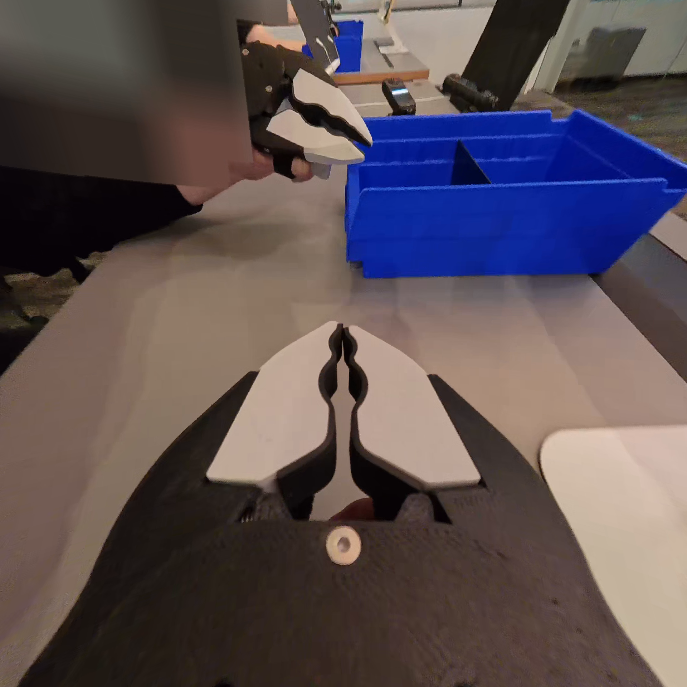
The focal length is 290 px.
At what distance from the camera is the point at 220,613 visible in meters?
0.04

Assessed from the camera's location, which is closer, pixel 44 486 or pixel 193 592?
pixel 193 592

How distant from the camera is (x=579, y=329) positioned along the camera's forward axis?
0.27 meters

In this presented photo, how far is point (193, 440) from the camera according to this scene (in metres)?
0.07

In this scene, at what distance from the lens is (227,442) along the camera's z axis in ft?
0.24

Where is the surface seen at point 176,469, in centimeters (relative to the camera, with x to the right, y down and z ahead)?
(-3.8, 2.9, 6.6)

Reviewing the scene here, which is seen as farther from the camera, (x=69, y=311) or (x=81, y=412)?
(x=69, y=311)

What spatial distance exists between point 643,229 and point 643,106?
4.93m

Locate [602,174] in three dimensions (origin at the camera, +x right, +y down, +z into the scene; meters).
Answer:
(0.287, -0.188, 0.320)

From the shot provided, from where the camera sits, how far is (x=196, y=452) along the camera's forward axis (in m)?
0.07

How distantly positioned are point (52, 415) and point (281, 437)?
0.27 m

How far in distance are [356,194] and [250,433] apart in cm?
34.8

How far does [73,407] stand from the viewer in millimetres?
233

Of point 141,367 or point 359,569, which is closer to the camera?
point 359,569

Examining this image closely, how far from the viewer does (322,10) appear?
3.815 feet

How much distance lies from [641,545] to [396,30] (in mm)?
5258

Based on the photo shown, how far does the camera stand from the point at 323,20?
1164 millimetres
